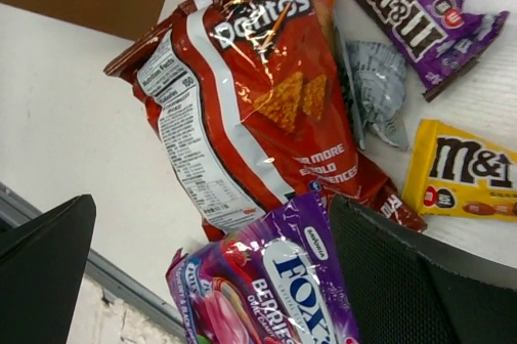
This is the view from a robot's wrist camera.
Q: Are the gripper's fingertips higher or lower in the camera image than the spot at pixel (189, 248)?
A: Higher
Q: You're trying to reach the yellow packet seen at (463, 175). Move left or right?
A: right
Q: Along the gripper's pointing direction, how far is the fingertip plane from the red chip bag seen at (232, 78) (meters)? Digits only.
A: 0.112
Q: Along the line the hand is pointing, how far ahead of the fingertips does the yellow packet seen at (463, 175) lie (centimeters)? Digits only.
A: 4.7
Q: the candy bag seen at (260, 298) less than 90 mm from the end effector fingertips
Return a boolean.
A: False
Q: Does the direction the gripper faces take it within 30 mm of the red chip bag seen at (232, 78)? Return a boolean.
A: False
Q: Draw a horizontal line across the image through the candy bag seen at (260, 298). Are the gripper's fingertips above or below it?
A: Above
